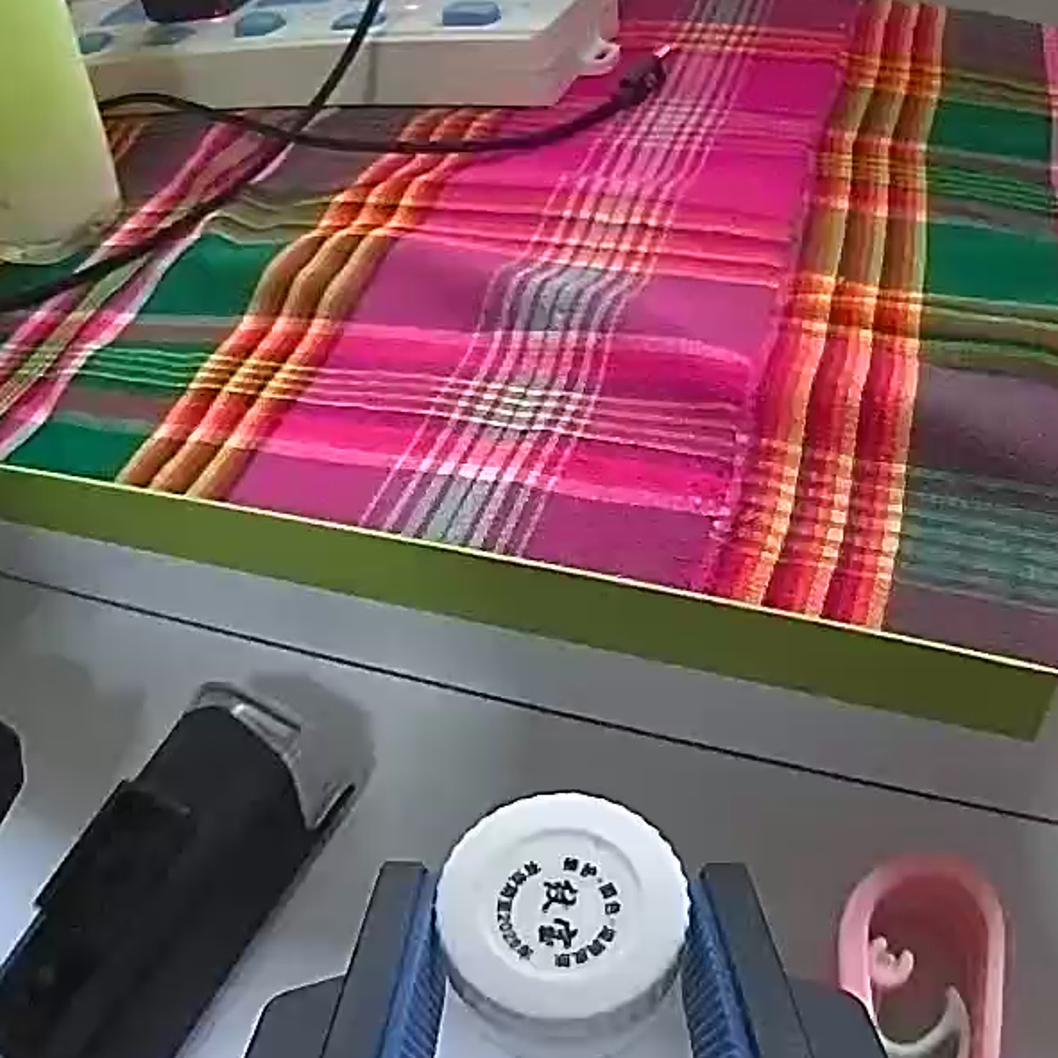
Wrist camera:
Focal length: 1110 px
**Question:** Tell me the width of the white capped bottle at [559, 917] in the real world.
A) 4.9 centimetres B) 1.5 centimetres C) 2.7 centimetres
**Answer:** C) 2.7 centimetres

